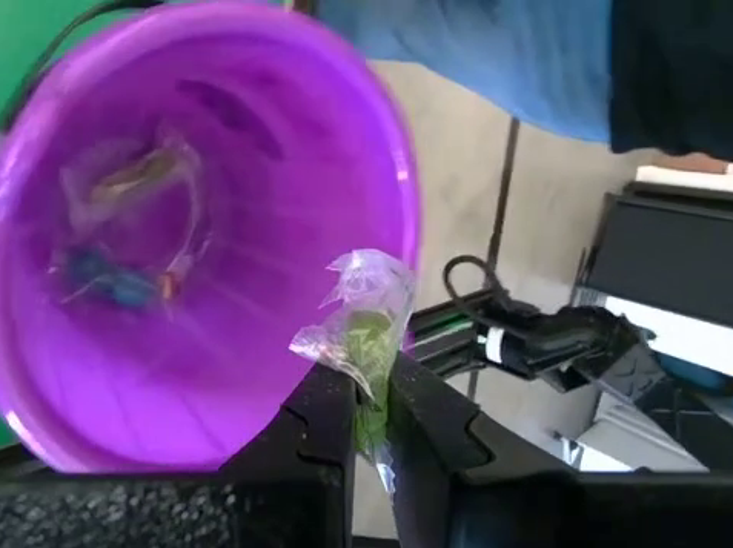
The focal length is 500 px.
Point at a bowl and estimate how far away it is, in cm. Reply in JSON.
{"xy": [179, 231], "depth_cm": 27.9}
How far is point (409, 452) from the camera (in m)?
0.074
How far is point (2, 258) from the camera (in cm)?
12.1
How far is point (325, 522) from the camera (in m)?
0.036
